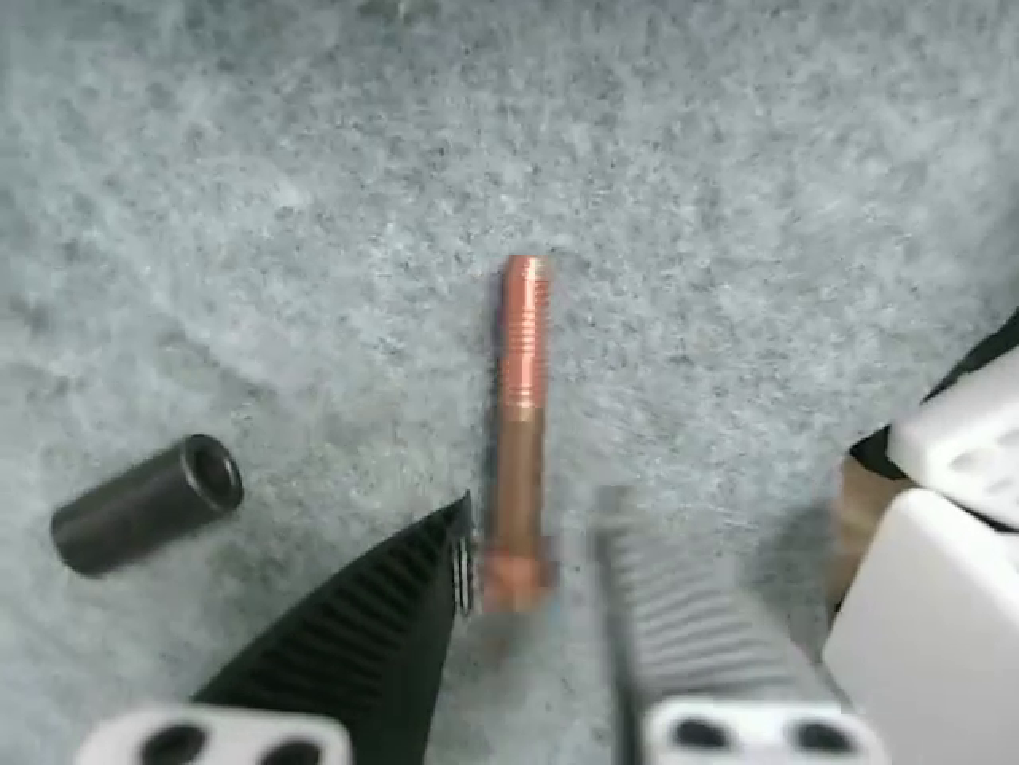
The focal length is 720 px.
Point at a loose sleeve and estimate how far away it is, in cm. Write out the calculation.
Pixel: (148, 502)
Endpoints: (59, 554), (234, 461)
Size in pixels = √((234 − 59)² + (554 − 461)²) = 198 px
True size ≈ 4.3 cm
Distance = focal length × true size / size in pixels = 720 × 4.3 / 198 = 15.6 cm
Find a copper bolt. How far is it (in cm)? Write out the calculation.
Pixel: (521, 400)
Endpoints: (516, 609), (518, 255)
Size in pixels = √((518 − 516)² + (609 − 255)²) = 354 px
True size ≈ 7.5 cm
Distance = focal length × true size / size in pixels = 720 × 7.5 / 354 = 15.3 cm
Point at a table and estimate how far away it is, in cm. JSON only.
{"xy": [765, 239], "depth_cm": 14.0}
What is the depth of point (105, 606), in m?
0.177
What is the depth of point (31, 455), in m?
0.159
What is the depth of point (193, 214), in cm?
13.7
